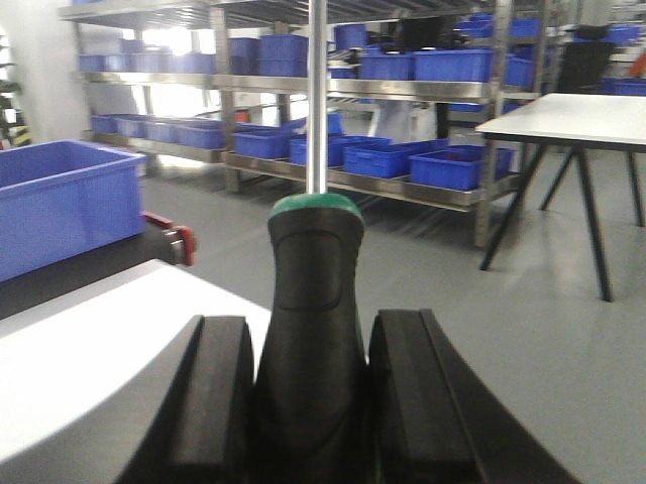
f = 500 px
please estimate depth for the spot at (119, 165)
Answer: 100.8 cm
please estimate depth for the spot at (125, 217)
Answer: 106.3 cm
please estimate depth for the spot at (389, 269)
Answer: 252.4 cm
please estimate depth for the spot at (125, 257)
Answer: 103.9 cm
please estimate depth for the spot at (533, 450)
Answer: 6.9 cm
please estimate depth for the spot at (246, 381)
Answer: 9.5 cm
